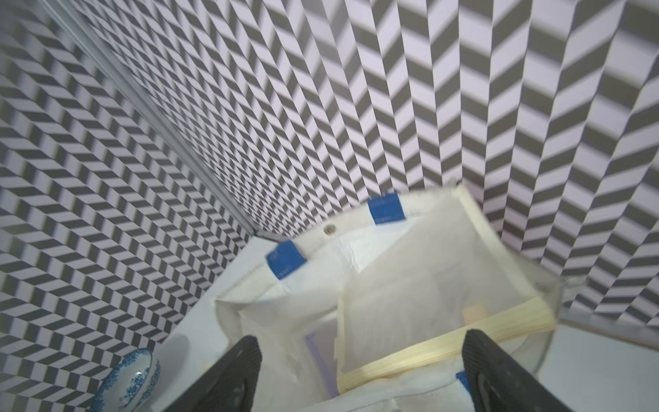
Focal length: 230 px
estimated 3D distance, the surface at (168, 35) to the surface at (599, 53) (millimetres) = 519
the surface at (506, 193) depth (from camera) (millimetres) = 270
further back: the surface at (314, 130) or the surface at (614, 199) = surface at (314, 130)
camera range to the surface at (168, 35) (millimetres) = 358
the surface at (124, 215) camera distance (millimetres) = 528
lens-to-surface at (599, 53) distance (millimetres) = 165
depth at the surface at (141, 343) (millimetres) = 579
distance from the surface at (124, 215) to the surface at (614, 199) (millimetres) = 826
